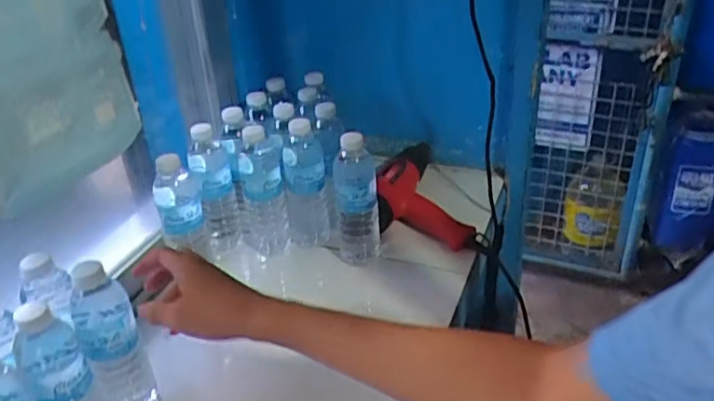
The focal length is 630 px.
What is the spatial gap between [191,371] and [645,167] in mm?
1676

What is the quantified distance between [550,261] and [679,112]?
2.534ft

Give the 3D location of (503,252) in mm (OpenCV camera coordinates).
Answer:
(283, 100, 1209)

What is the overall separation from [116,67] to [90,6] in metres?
0.089

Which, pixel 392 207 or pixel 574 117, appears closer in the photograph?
pixel 392 207

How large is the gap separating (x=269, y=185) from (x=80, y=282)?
0.366m

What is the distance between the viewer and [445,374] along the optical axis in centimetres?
45.4

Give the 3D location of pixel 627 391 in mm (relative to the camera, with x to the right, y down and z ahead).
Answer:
(161, 113, 372)

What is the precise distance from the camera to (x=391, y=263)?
994 millimetres

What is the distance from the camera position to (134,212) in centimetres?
124.8

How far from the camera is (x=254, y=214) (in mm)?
1018

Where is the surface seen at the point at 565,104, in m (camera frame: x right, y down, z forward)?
(0.653, -0.299, 1.965)

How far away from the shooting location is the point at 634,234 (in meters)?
2.072

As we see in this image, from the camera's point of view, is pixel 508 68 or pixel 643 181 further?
pixel 643 181

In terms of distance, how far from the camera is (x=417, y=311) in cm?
103.6

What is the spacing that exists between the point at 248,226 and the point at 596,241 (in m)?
2.022

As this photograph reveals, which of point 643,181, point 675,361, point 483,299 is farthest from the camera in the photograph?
point 643,181

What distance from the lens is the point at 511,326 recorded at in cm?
128.4

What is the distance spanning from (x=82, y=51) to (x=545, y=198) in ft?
6.728

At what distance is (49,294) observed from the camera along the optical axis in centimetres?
73.2

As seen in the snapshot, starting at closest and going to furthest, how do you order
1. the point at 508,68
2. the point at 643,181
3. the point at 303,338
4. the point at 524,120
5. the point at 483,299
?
the point at 303,338
the point at 508,68
the point at 524,120
the point at 483,299
the point at 643,181

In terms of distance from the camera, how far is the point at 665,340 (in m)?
0.349

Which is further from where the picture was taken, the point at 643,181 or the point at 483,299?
the point at 643,181
